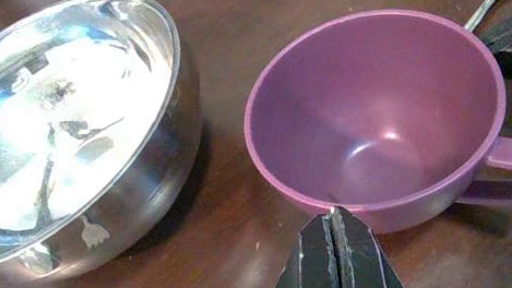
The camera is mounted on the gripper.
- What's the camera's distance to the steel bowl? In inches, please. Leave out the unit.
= 10.3
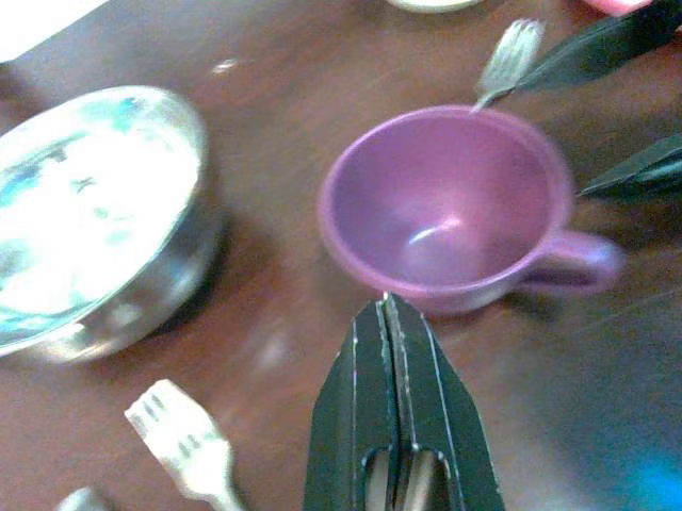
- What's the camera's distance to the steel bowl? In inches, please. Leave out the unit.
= 10.3
